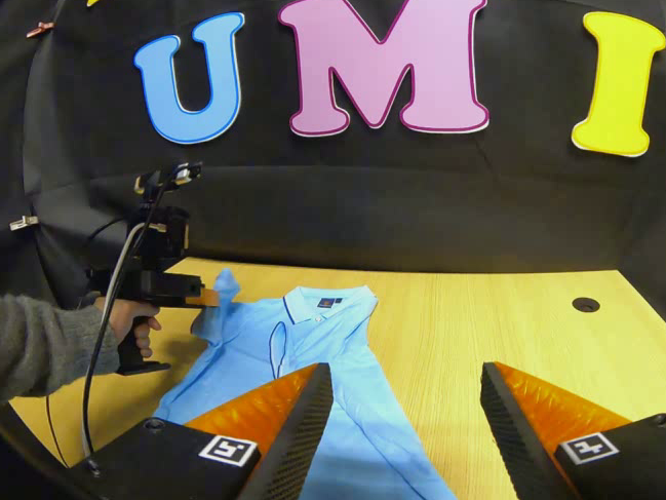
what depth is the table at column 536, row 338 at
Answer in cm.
~40.6cm.

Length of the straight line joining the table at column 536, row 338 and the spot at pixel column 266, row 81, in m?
~0.659m.

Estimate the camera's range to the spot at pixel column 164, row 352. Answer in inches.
~19.9in.

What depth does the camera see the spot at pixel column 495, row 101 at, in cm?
~42.4cm.

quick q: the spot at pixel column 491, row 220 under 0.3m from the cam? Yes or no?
No.

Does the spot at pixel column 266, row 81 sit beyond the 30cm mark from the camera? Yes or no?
Yes.

